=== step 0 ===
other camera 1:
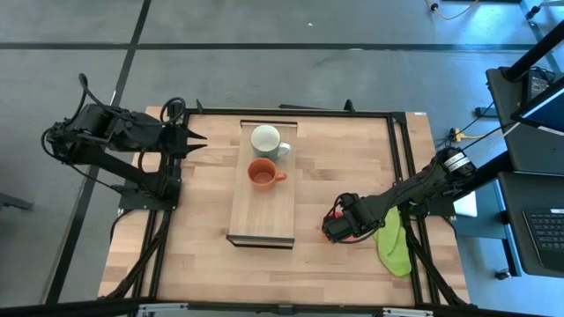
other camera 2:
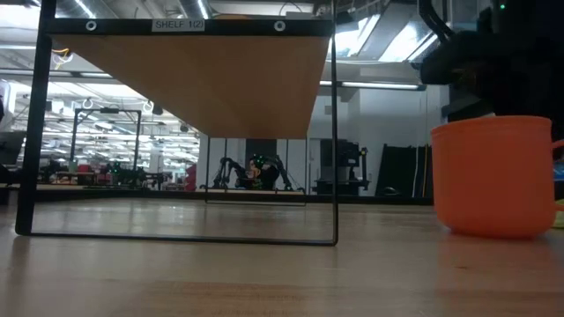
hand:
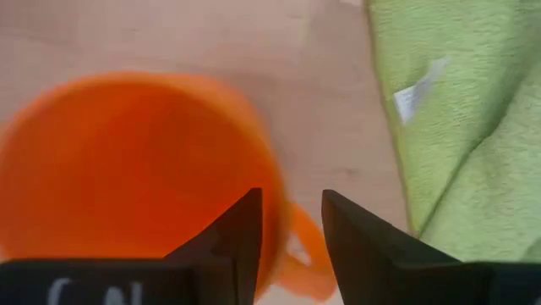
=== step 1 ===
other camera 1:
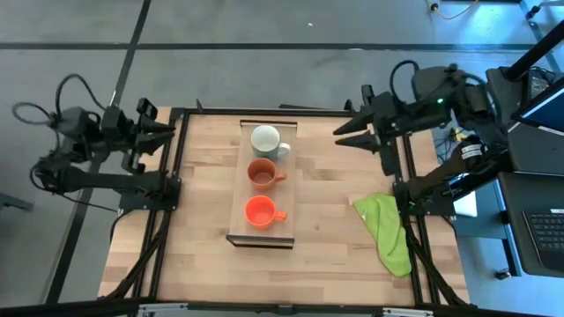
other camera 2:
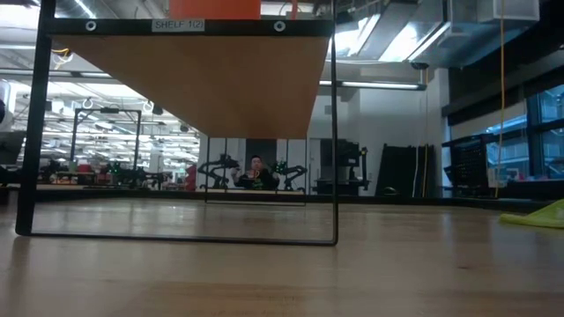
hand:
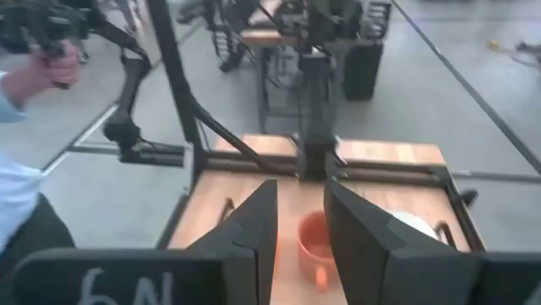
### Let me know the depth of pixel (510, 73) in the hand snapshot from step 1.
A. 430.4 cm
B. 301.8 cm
B.

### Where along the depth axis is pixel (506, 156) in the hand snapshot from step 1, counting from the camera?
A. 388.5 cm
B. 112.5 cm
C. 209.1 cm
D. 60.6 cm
C.

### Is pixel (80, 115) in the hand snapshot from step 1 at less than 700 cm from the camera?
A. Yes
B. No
A.

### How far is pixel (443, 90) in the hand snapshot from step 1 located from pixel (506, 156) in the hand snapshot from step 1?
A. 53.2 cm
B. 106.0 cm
B.

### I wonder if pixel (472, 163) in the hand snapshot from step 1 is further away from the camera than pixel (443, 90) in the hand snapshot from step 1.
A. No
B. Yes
A.

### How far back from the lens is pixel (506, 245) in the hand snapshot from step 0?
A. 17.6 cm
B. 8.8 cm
A.

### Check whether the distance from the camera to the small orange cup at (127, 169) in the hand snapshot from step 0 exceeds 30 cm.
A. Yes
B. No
B.

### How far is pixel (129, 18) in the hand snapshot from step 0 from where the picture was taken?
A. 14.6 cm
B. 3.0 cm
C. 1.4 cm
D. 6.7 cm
A.

